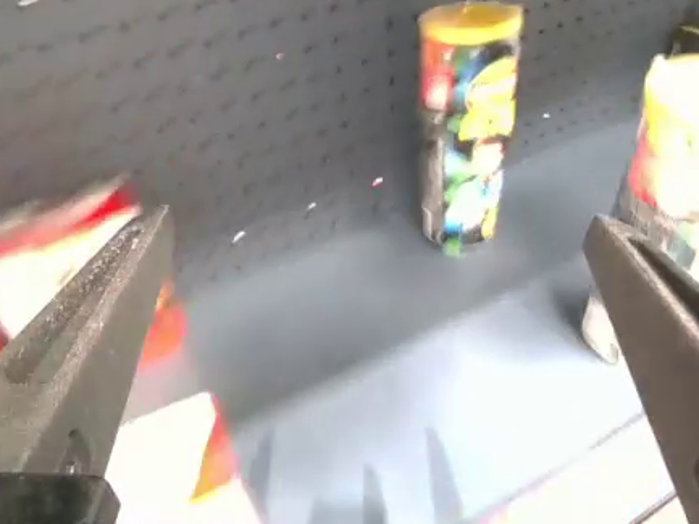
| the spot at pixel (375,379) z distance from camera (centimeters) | 40.8 |
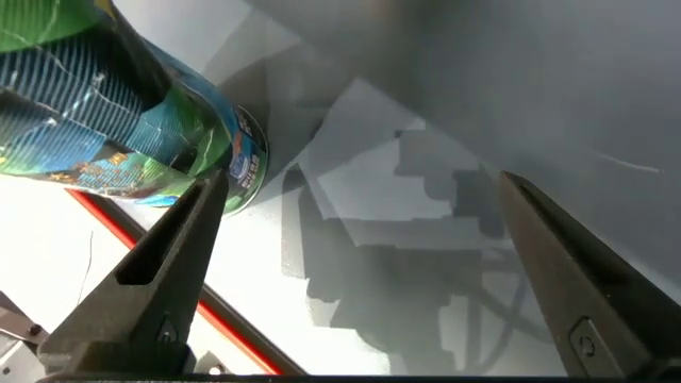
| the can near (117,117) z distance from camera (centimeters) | 8.9 |
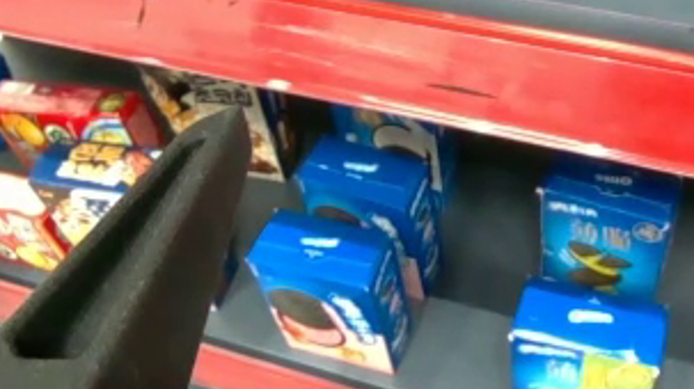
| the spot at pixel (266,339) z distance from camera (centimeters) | 64.1 |
